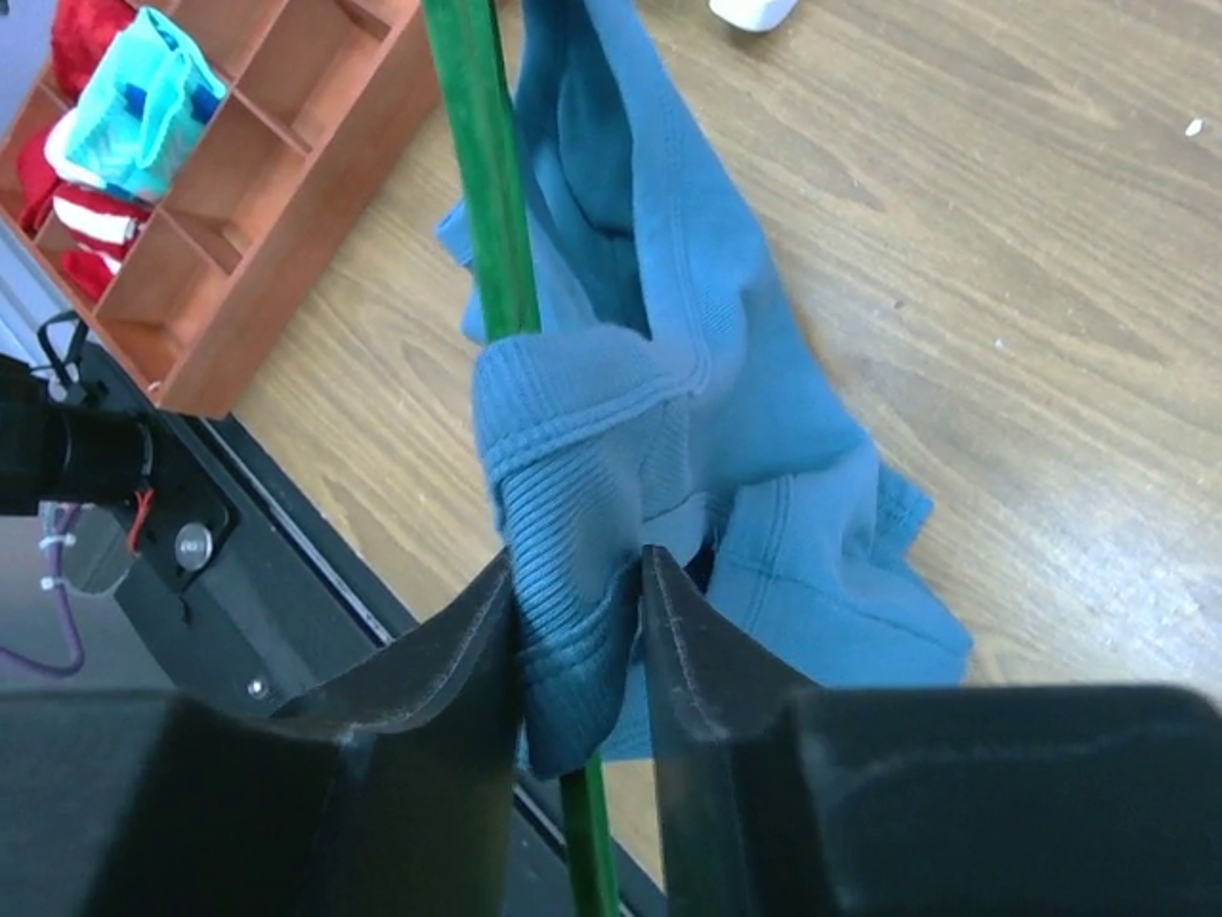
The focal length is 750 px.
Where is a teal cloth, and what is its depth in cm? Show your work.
Location: (138, 144)
Edges: (104, 179), (187, 37)
Size in pixels = √((187 − 104)² + (179 − 37)²) = 164 px
Real size ≈ 10.0 cm
Distance from the camera = focal length × real size / size in pixels = 750 × 10.0 / 164 = 45.7 cm
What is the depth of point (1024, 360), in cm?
32.1
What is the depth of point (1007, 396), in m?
0.322
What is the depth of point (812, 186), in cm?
36.1
